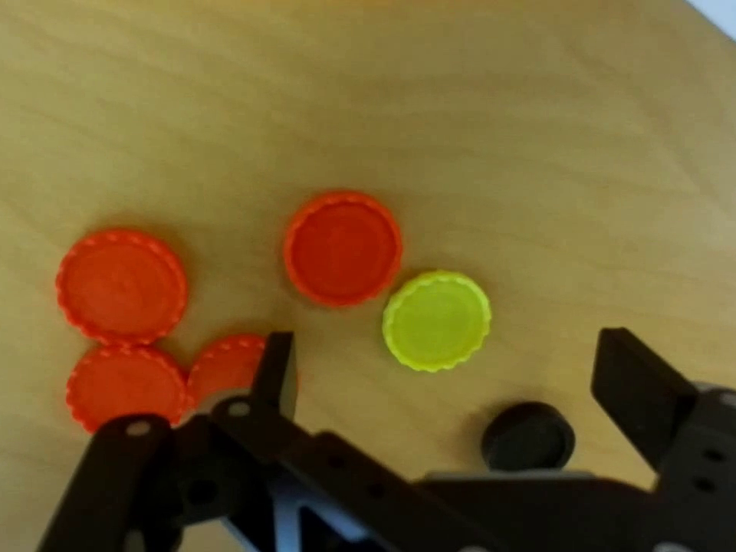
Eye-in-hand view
The dark token @ x=527, y=438 from the spot at pixel x=644, y=55, distance? Roughly is fine.
Answer: 12 centimeters
ok so the spot at pixel x=130, y=93 and the dark token @ x=527, y=438, which one is further away from the camera in this shot
Answer: the dark token @ x=527, y=438
is the camera less than 6.2 centimeters away from the spot at pixel x=317, y=196
Answer: no
Between the spot at pixel x=130, y=93 and the spot at pixel x=38, y=469, what's the distance? Roughly is fine.
Answer: 11 centimeters
camera to the spot at pixel x=210, y=376 distance pls
Roughly is fine.
Answer: 16 centimeters
